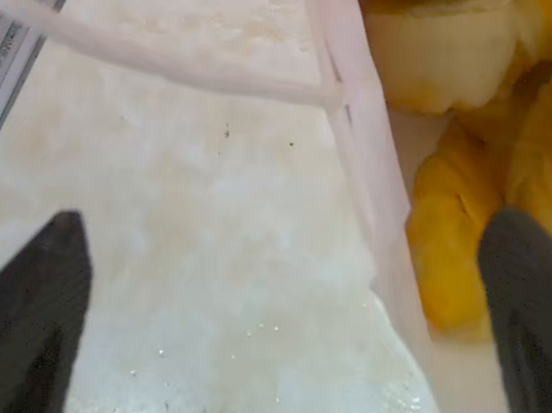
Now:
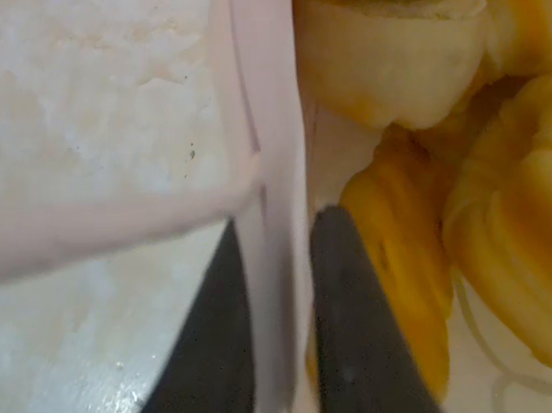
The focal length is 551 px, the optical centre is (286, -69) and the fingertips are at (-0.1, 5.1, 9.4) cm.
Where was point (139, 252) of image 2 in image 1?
[175, 216]
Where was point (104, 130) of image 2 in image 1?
[153, 104]
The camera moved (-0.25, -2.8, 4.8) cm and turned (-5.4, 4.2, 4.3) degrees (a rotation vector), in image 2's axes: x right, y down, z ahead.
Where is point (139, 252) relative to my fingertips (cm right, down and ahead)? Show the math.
Same point in image 1: (175, 216)
Lens distortion: small
Without the rotation = (175, 216) rotated by (5.4, -4.2, -4.3) degrees = (157, 166)
Shift in y = 166 - 252 = -86 px
Pixels from centre = 166 - (-69) = 235 px
Depth = (focal length × move down - pixels from centre × move ahead) / shift = (551 × (-2.8) - 235 × 4.8) / (-86) = (-1542.8 - 1128) / (-86) = -2670.8 / (-86) = 31.1 cm
Right of the camera ≈ -8.3 cm
Down from the camera ≈ 17.0 cm
Offset = (right, down, depth) - fingertips = (-8.3, 17.0, 31.1) - (-0.1, 5.1, 9.4) = (-8.2, 11.9, 21.7) cm
Between the fingers? no
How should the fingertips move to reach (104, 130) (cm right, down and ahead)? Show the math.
Same point in image 1: (153, 104)
Lens distortion: small
Without the rotation = (153, 104) rotated by (5.4, -4.2, -4.3) degrees = (125, 62)
Shift in y = 62 - 130 = -68 px
Pixels from centre = 62 - (-69) = 131 px
Depth = (focal length × move down - pixels from centre × move ahead) / shift = (551 × (-2.8) - 131 × 4.8) / (-68) = (-1542.8 - 628.8) / (-68) = -2171.6 / (-68) = 31.9 cm
Right of the camera ≈ -10.6 cm
Down from the camera ≈ 10.8 cm
Offset = (right, down, depth) - fingertips = (-10.6, 10.8, 31.9) - (-0.1, 5.1, 9.4) = (-10.5, 5.7, 22.5) cm
Between the fingers? no
